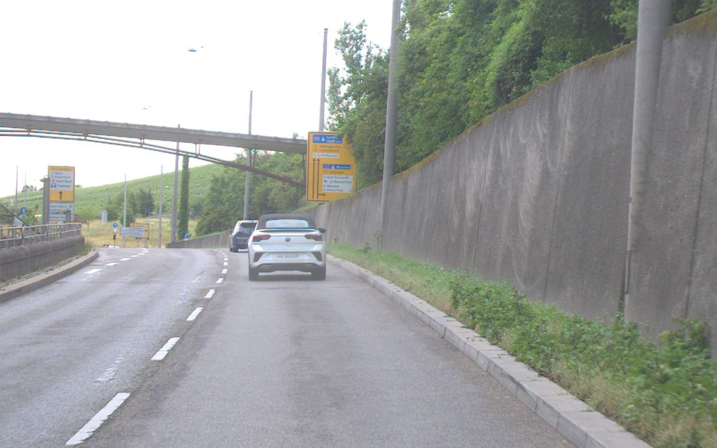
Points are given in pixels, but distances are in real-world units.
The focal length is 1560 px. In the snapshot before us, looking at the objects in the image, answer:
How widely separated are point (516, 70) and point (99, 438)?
25.0m

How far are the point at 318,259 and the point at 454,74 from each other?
446 inches

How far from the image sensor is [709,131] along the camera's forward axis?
13837mm

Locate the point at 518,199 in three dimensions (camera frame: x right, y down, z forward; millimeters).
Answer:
(2639, -398, 25663)

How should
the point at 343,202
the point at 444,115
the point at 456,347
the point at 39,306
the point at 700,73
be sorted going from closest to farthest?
the point at 700,73
the point at 456,347
the point at 39,306
the point at 444,115
the point at 343,202

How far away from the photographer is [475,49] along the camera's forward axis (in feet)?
136

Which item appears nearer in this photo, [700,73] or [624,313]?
[700,73]

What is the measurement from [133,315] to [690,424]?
15.3 metres

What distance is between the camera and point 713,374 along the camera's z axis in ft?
33.6

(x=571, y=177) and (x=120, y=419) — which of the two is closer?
(x=120, y=419)

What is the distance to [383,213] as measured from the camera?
5496cm

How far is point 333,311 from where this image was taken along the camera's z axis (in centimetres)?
2479

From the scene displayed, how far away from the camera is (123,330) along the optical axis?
20.5 metres

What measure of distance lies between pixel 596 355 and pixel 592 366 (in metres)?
0.72

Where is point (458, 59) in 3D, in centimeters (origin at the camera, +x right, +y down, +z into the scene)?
(287, -472, 4499)

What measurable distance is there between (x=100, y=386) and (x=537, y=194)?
36.8ft

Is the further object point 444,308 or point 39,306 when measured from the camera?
point 39,306

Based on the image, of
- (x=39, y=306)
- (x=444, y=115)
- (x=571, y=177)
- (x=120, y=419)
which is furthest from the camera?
(x=444, y=115)

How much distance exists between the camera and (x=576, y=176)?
67.5 ft

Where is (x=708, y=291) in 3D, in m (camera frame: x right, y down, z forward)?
(2.97, 0.57, 13.20)

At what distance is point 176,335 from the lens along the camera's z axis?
65.1ft

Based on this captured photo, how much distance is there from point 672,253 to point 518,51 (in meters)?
20.4

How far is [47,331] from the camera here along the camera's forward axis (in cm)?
2018
